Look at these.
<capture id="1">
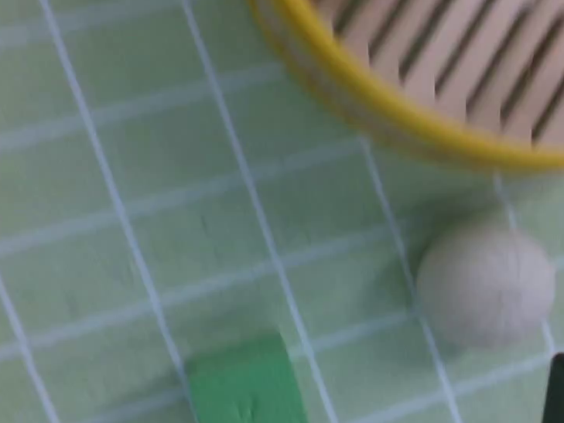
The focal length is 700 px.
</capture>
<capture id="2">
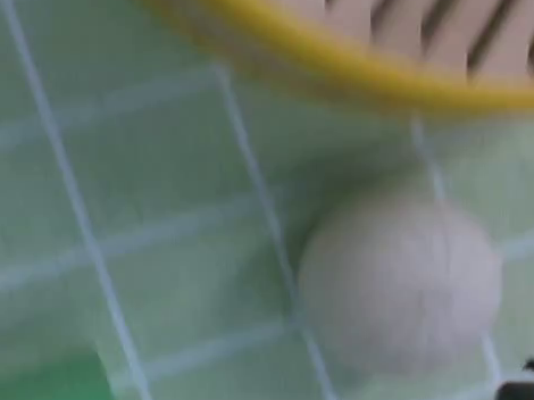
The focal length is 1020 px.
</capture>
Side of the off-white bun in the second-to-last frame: right.
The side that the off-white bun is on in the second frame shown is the right.
